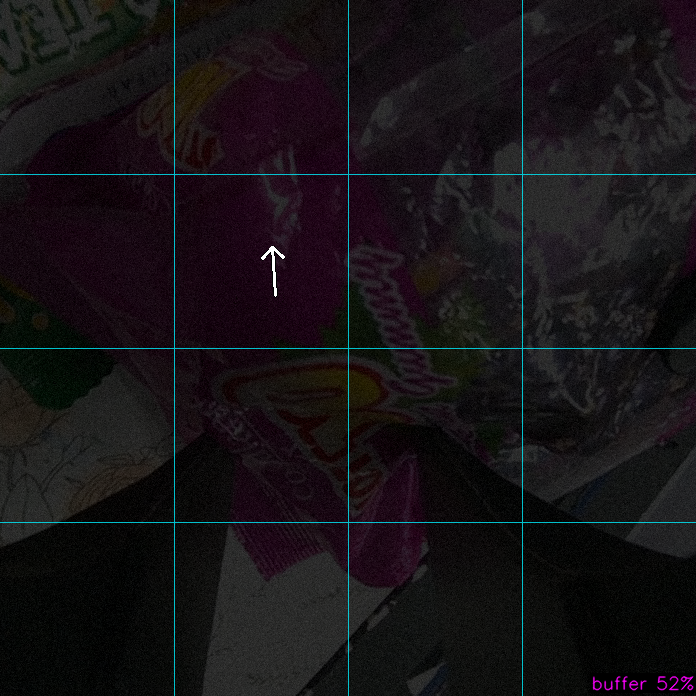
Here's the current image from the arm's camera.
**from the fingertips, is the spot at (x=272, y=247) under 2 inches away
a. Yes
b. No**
b

